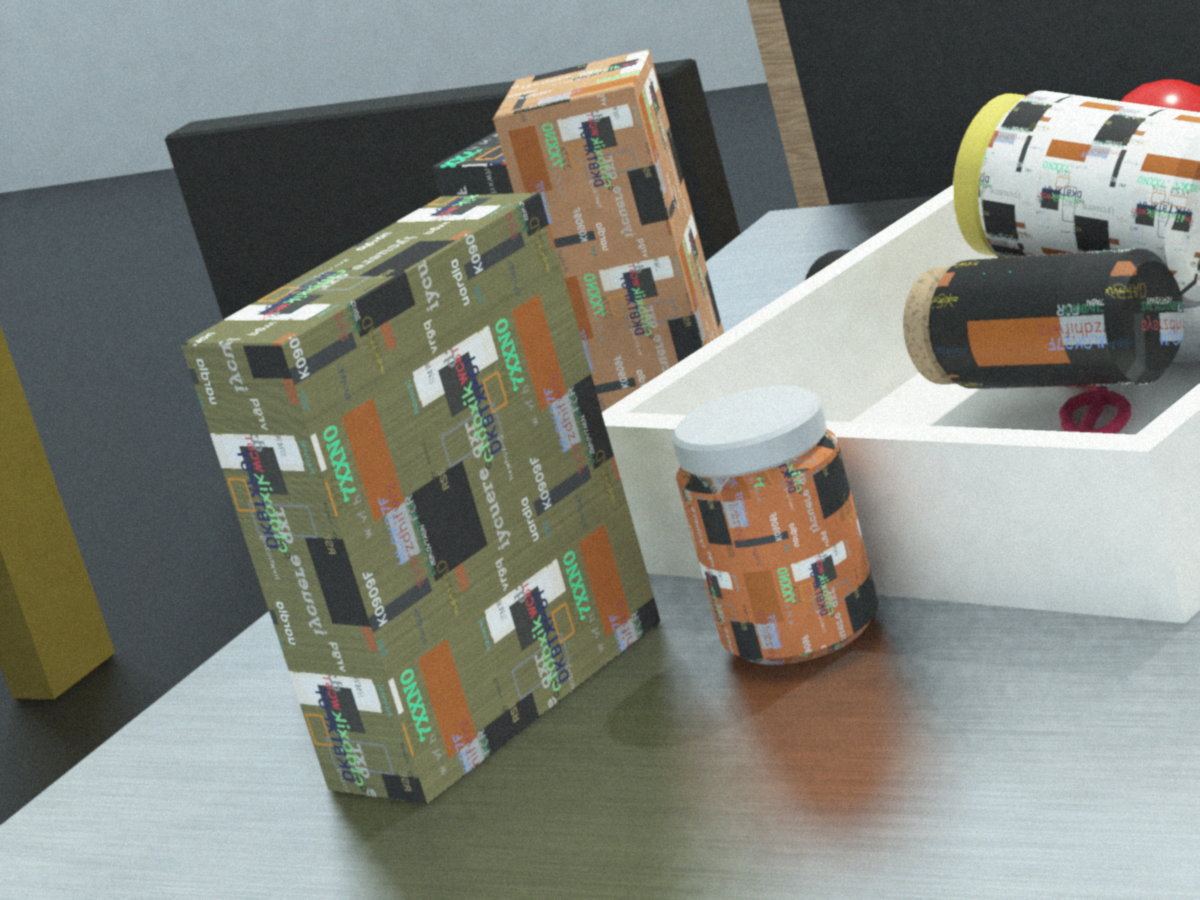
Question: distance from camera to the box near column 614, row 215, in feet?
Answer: 4.7

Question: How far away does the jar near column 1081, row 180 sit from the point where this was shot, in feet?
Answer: 4.5

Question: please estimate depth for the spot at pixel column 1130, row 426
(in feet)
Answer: 4.5

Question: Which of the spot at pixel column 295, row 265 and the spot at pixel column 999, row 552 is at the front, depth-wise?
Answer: spot at pixel column 999, row 552

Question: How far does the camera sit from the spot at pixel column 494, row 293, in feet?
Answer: 4.0

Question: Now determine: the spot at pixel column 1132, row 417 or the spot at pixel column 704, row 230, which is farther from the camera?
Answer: spot at pixel column 704, row 230

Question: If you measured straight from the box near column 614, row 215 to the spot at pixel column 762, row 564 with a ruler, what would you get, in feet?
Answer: 0.9

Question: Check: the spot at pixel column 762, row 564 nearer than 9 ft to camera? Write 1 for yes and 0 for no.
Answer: 1

